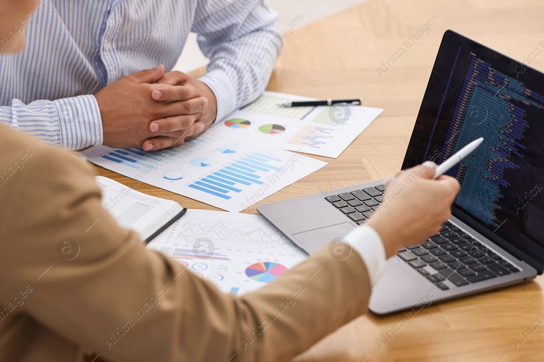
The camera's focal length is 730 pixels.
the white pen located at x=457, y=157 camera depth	81.3 centimeters
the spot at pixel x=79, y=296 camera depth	65.1 centimeters
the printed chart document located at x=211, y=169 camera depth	102.9 centimeters
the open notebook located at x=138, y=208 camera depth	91.8 centimeters
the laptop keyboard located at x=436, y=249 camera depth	83.1 centimeters
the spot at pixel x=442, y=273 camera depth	80.1 centimeters
